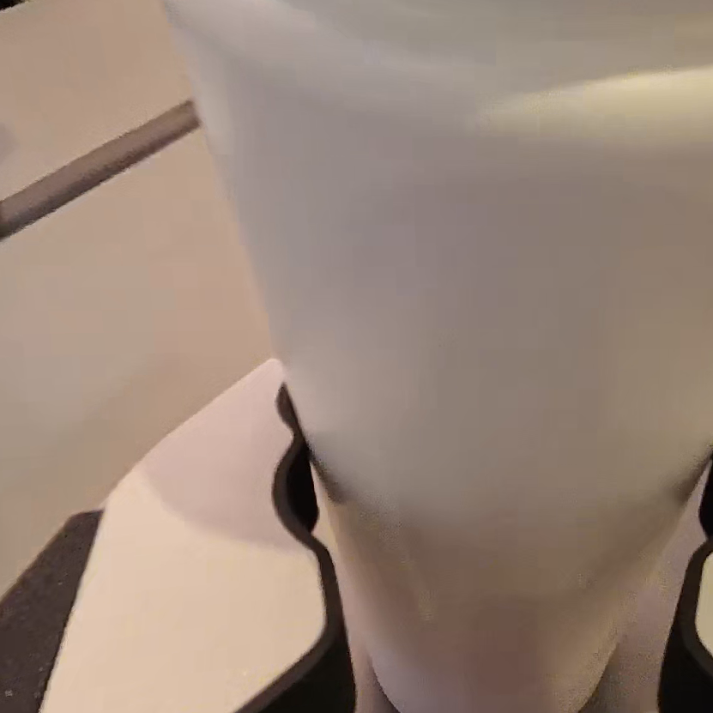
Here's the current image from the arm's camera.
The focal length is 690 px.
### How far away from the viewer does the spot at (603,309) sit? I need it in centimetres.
5.8 cm

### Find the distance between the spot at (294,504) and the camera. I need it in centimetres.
10.0 cm

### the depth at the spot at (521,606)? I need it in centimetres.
10.3 cm

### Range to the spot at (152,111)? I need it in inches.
16.1 in

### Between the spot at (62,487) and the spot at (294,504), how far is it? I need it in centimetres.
17.4 cm

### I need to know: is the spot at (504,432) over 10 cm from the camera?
no

